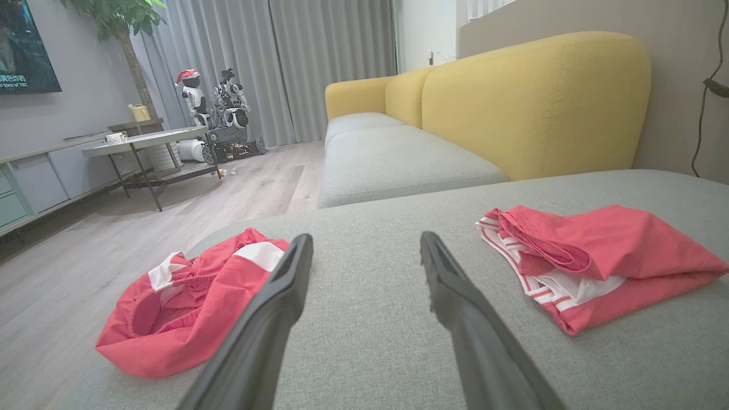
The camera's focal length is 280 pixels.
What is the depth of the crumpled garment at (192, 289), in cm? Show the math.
Physical size ≈ 21.4 cm
Endpoints: (131, 375), (229, 238)
Size in pixels = √((229 − 131)² + (375 − 238)²) = 168 px
Depth = focal length × physical size ÷ size in pixels = 280 × 21.4 ÷ 168 = 35.7 cm
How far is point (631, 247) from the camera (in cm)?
26.7
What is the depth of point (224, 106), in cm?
319.7
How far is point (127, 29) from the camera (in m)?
2.551
